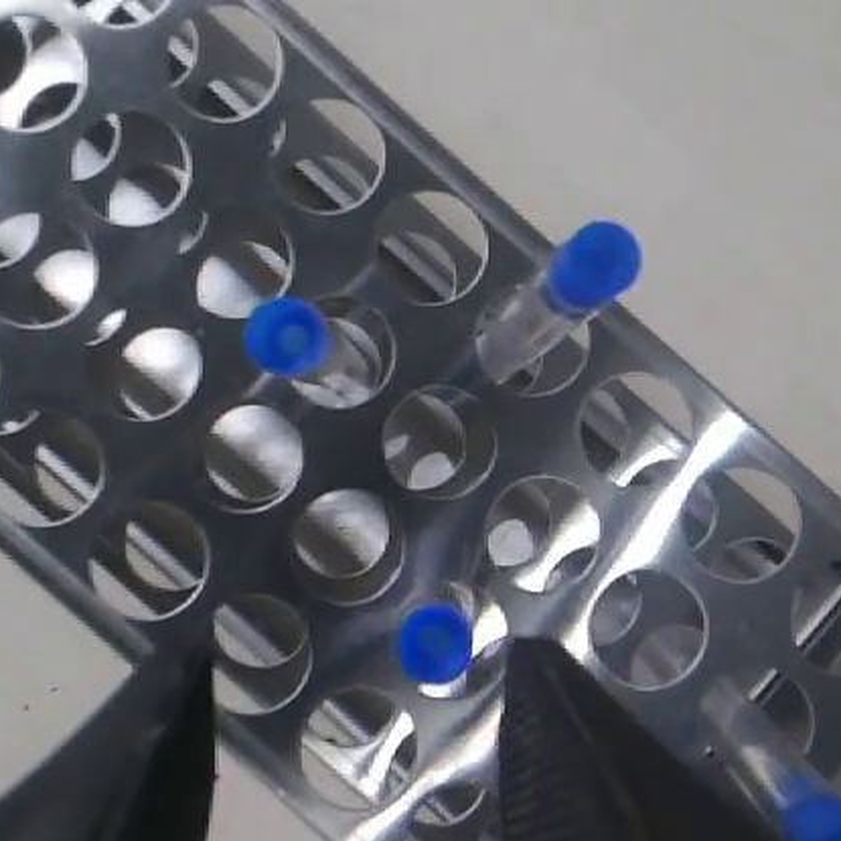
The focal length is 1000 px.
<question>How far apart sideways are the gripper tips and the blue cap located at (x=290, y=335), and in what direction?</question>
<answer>1.1 cm left</answer>
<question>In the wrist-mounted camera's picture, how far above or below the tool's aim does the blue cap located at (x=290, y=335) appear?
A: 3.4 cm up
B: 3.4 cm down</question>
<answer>A: 3.4 cm up</answer>
